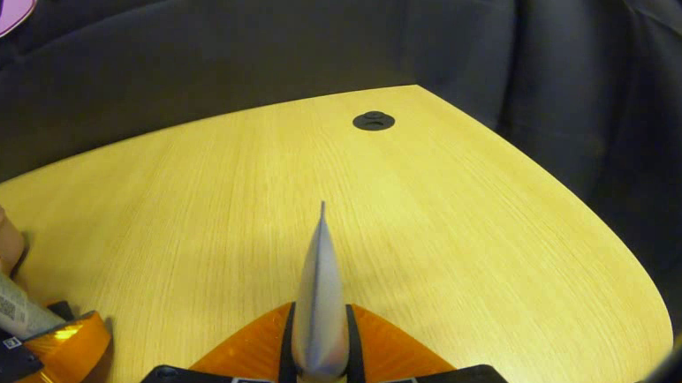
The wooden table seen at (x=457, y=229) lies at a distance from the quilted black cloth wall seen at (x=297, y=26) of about 367 millimeters.
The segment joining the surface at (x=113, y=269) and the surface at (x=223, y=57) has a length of 346 millimeters.
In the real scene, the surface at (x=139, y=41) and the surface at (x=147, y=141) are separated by 187 millimeters, point to point.
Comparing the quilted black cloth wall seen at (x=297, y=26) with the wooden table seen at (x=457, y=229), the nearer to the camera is the wooden table.
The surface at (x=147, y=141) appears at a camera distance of 374 millimeters.
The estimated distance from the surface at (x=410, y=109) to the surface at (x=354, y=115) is 84 millimeters.
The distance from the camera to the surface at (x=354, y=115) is 382 millimeters.
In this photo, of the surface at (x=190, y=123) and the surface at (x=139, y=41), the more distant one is the surface at (x=190, y=123).
